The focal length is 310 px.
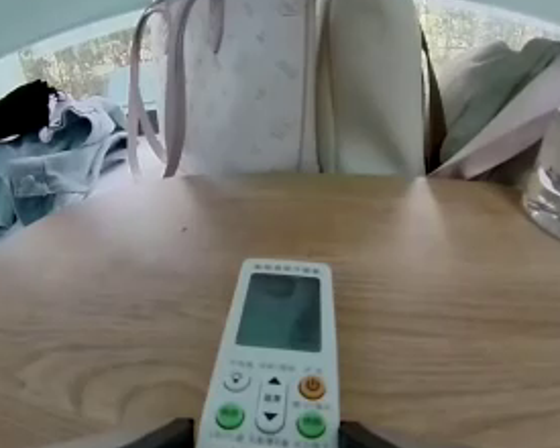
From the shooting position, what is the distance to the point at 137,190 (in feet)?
0.909

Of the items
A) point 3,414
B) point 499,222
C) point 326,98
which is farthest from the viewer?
point 326,98

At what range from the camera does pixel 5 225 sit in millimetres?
352

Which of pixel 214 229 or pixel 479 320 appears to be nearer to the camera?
pixel 479 320

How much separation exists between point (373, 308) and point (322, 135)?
188 mm

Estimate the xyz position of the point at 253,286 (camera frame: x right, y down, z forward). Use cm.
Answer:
(-1.1, 2.6, 12.7)

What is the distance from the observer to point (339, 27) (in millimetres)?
221

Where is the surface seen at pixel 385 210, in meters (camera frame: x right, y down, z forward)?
(0.078, -0.011, 0.222)

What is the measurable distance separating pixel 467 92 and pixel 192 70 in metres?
0.278

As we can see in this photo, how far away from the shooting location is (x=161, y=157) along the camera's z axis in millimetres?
393

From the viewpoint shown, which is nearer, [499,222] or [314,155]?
[499,222]

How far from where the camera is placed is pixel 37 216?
1.185 feet

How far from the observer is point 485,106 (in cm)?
24.9

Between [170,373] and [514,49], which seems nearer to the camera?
[170,373]

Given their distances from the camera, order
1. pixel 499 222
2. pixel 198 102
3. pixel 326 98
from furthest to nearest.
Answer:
pixel 198 102
pixel 326 98
pixel 499 222

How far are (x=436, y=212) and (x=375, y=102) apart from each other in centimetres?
10.8

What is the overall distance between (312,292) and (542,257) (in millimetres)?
170

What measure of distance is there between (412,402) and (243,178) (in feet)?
0.735

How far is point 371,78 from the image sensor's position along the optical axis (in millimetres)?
243

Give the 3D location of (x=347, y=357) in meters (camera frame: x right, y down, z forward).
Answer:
(0.030, 0.057, 0.124)

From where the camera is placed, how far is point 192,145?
1.052 ft

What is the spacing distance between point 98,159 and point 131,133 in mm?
69

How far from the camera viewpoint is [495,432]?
8.9 cm
